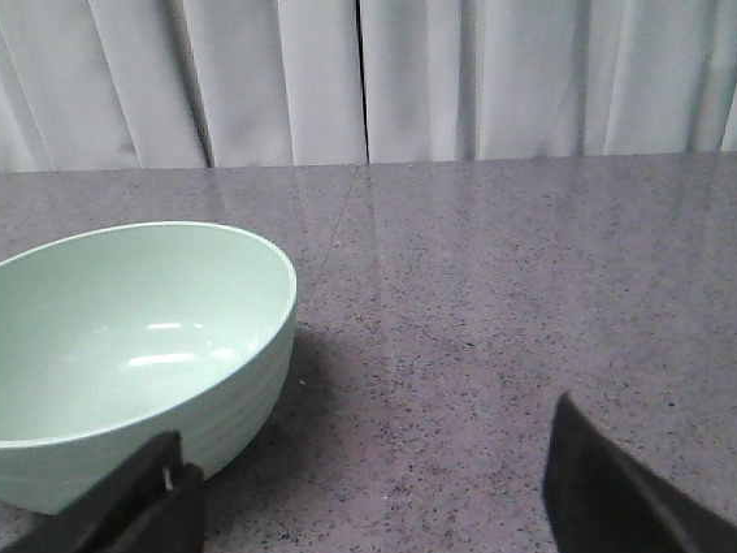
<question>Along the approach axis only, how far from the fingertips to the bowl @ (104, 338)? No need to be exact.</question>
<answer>28 cm.</answer>
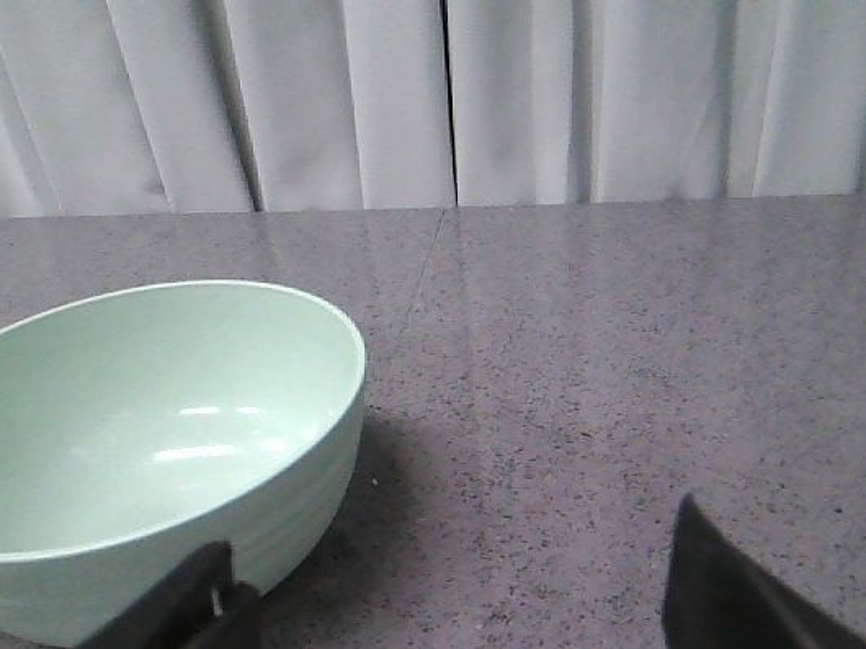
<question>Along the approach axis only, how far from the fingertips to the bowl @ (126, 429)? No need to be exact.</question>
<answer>28 cm.</answer>
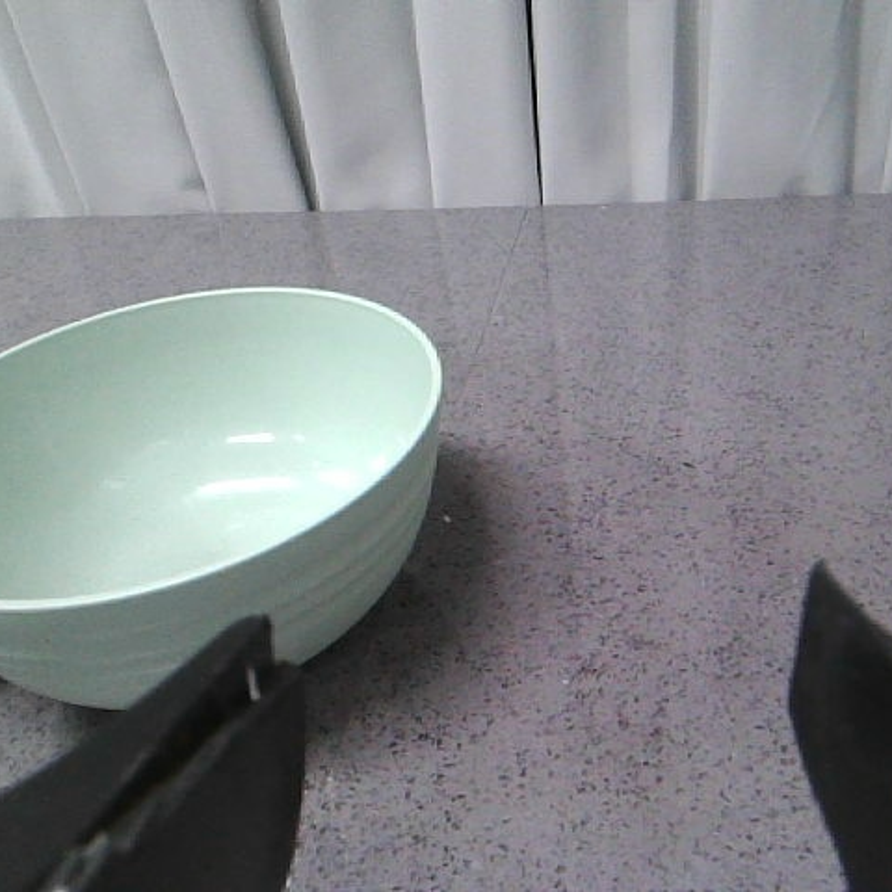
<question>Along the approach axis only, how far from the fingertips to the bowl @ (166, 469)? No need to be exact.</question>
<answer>28 cm.</answer>
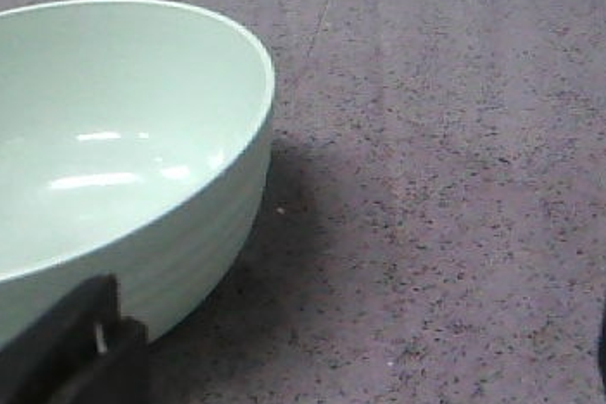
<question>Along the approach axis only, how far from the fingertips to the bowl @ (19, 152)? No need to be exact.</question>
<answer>28 cm.</answer>
